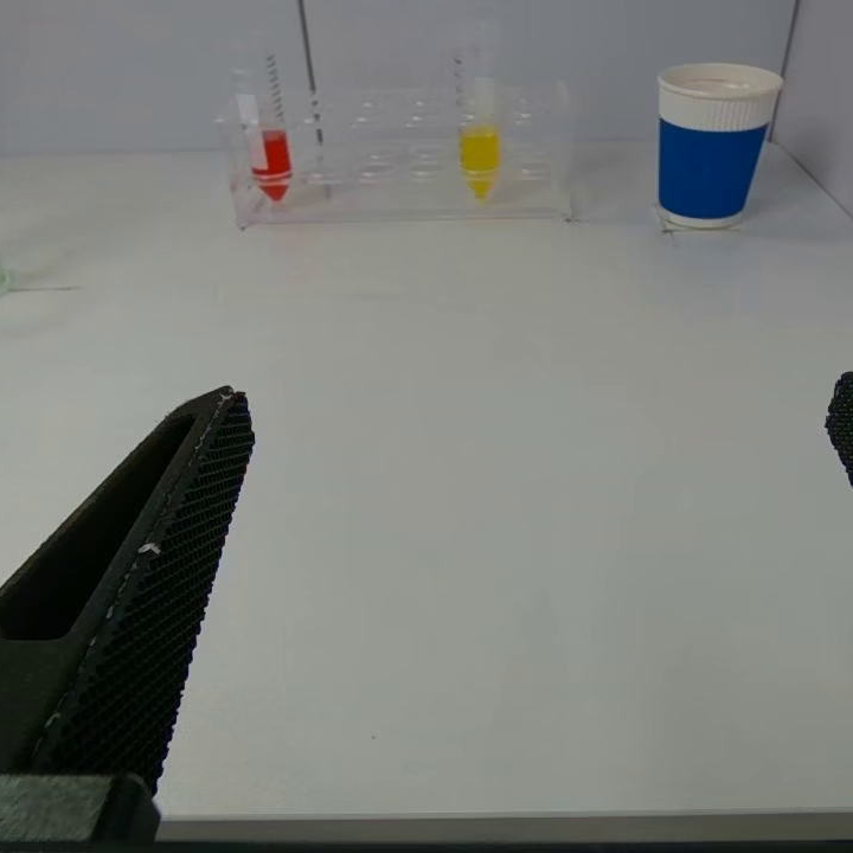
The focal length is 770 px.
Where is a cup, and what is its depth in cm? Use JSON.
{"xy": [719, 96], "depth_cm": 46.4}
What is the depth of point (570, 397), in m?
0.377
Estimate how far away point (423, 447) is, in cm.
34.9
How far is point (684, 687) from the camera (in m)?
0.248
